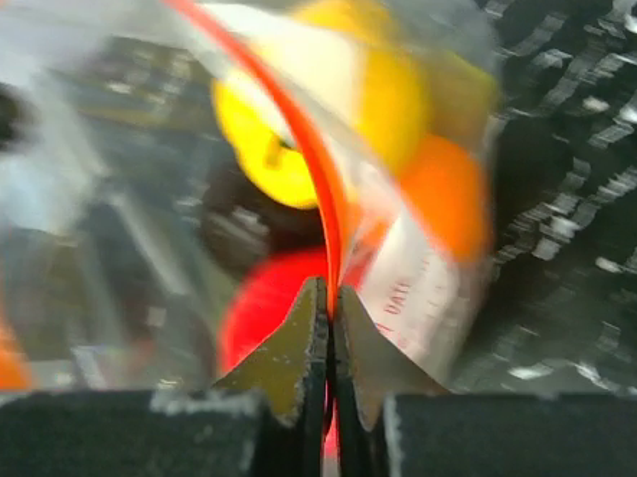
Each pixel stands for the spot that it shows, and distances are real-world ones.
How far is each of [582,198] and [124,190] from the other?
0.377 meters

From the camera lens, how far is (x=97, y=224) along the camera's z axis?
0.510 metres

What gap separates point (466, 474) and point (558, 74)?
0.334 meters

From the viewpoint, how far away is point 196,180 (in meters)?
0.463

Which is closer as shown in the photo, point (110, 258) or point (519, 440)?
point (519, 440)

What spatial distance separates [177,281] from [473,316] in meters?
0.239

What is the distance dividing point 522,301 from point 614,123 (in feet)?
0.362

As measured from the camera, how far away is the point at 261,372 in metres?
0.088

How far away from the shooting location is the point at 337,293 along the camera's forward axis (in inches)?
5.26

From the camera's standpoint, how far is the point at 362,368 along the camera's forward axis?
8.9 cm

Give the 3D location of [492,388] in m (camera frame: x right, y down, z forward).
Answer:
(0.099, 0.085, 0.319)

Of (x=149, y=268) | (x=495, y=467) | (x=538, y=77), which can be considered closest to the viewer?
(x=495, y=467)

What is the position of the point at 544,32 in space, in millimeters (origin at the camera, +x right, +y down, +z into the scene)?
(134, -122, 326)

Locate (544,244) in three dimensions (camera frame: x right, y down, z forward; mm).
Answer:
(127, 3, 313)

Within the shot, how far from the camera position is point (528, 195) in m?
0.320

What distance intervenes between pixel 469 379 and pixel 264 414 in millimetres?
309

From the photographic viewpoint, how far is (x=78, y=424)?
0.034 m

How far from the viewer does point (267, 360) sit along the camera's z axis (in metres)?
0.093

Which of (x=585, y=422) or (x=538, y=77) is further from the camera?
(x=538, y=77)

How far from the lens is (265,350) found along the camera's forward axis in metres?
0.097

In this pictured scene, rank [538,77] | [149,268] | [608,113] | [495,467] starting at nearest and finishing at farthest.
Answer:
[495,467] → [608,113] → [538,77] → [149,268]

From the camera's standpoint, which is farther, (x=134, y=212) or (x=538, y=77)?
(x=134, y=212)

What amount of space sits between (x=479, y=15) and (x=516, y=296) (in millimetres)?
177
